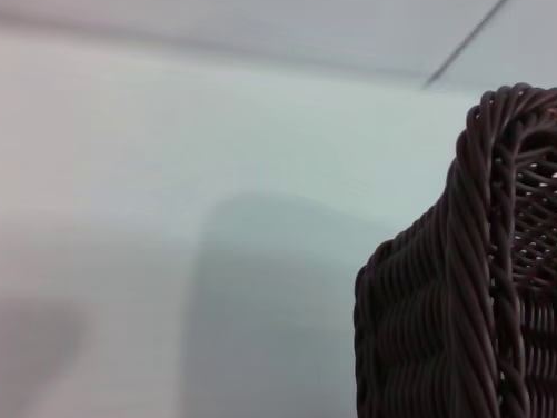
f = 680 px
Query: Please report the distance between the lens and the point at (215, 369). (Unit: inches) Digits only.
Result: 13.2
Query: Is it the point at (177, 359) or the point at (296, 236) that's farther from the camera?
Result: point at (296, 236)
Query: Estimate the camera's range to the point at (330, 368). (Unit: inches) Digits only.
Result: 14.0
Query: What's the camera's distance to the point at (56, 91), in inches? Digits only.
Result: 14.9
